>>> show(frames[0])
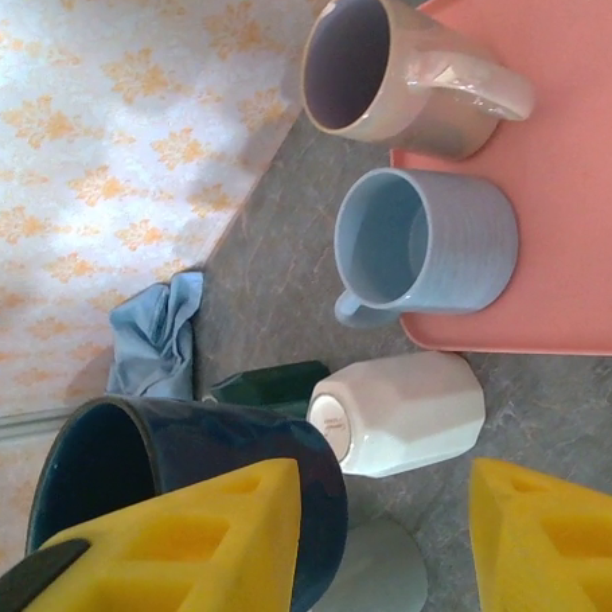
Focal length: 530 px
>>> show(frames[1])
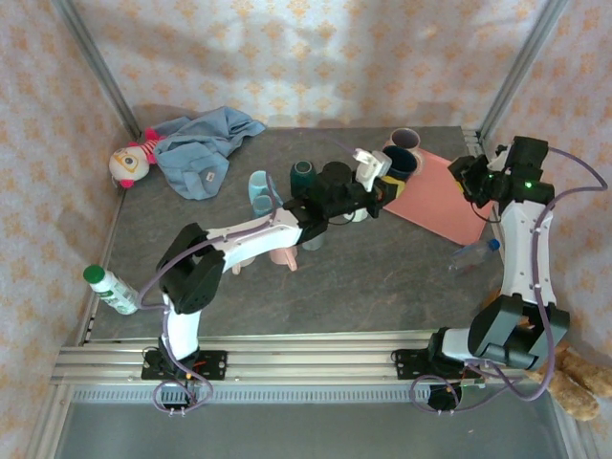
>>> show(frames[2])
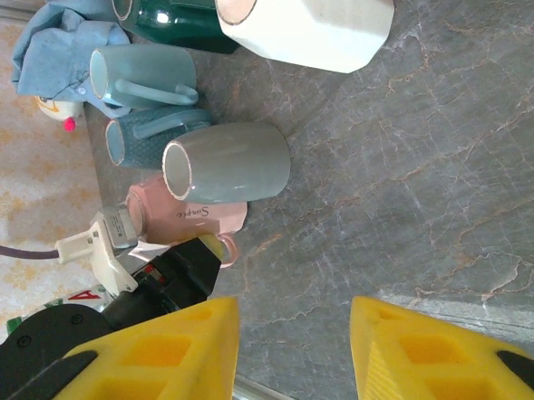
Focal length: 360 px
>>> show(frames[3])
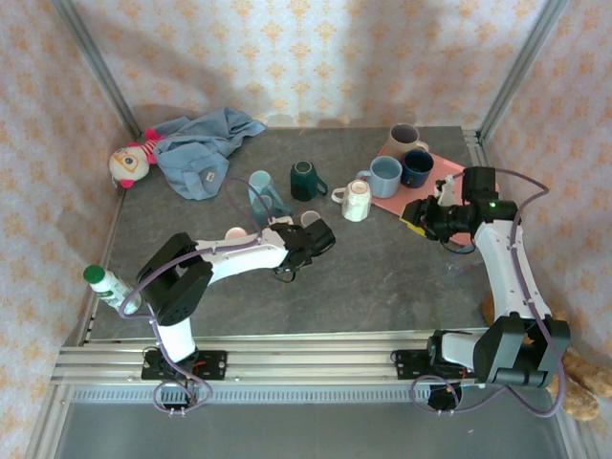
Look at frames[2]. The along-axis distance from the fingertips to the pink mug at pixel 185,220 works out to 234 mm.
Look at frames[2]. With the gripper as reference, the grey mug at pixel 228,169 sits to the left.
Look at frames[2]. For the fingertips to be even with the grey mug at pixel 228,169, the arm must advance 212 mm.
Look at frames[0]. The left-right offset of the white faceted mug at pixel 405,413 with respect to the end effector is 14 mm to the right.
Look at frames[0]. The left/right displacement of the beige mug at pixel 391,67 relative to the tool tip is 4 mm to the right.
